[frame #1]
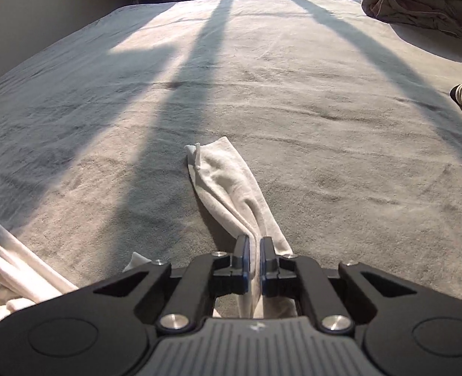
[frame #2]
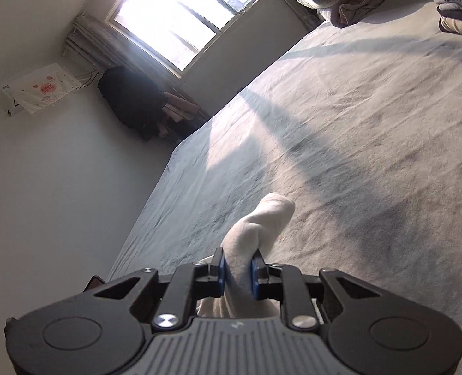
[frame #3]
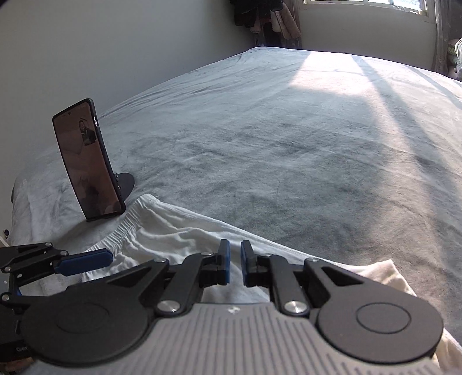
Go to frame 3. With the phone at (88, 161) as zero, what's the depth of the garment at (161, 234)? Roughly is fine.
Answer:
-35 mm
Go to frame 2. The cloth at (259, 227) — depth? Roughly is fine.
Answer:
143 mm
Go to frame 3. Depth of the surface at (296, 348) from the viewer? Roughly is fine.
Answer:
40 mm
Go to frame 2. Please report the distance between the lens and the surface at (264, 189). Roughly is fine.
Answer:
417 mm
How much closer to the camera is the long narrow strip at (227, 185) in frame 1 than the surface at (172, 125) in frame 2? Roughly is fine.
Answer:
2382 mm
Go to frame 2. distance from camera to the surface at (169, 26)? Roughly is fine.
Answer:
2194 mm
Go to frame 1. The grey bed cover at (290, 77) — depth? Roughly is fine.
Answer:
364 mm
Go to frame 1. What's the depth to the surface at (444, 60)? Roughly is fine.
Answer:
396 mm
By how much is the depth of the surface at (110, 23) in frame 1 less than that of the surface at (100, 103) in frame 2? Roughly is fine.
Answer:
1168 mm
